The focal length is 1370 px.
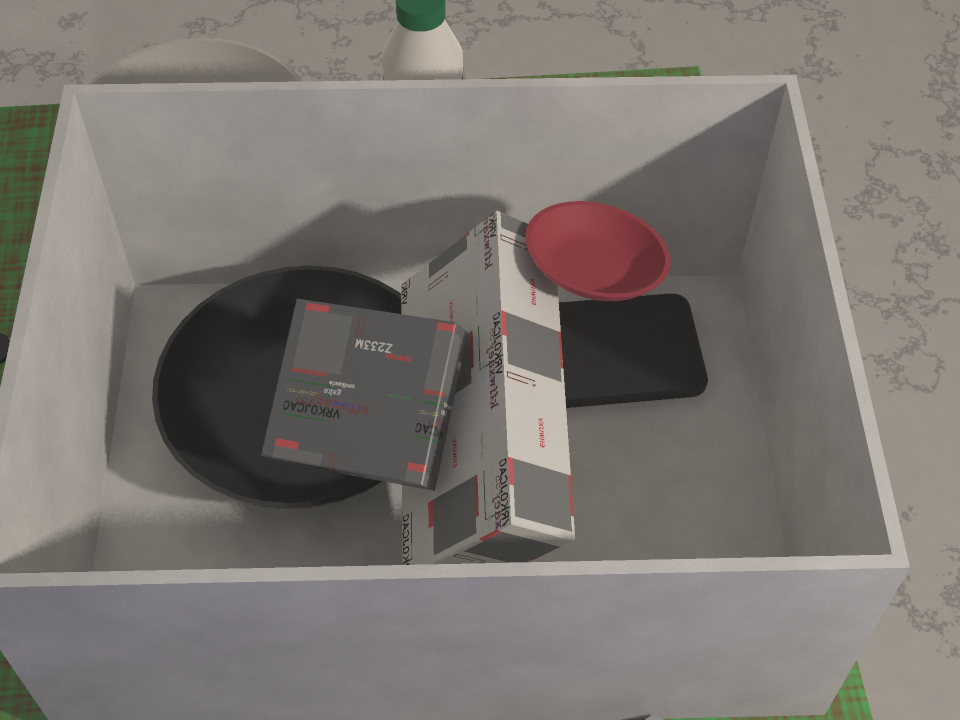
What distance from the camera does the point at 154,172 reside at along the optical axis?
794 mm

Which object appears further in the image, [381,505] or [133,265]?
[133,265]

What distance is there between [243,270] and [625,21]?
1.696 meters

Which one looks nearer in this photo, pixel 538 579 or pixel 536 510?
pixel 538 579

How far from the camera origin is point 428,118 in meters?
0.764

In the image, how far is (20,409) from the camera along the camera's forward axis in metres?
0.639

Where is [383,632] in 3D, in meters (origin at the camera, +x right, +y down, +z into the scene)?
(-0.044, 0.123, 0.619)

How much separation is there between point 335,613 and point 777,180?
0.359m

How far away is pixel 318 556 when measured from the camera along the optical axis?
0.767 m

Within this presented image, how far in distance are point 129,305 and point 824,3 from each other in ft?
6.232

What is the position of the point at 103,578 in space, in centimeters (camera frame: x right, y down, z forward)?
(-15.8, 9.2, 57.5)

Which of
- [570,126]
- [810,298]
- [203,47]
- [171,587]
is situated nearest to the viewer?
[171,587]

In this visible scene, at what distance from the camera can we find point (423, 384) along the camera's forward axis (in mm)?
688

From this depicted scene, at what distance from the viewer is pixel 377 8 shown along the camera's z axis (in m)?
2.438

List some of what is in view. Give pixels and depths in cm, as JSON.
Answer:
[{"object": "box", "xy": [494, 407], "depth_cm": 67.7}]

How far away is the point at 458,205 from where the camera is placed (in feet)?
2.704

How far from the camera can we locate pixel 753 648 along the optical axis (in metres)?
0.646

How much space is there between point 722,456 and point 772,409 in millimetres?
40
